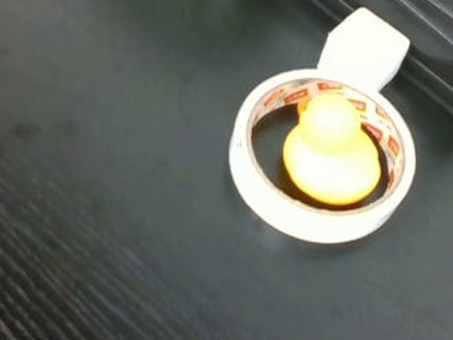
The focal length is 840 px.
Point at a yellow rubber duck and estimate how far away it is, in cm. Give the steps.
Location: (331, 161)
Opposite edges: (304, 107), (354, 202)
Span in the image = √((354 − 304)² + (202 − 107)²) = 107 px
Real span ≈ 5.3 cm
Distance = focal length × real span ÷ span in the image = 840 × 5.3 ÷ 107 = 41.6 cm
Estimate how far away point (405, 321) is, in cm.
40.3
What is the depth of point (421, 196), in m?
0.444
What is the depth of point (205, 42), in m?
0.462
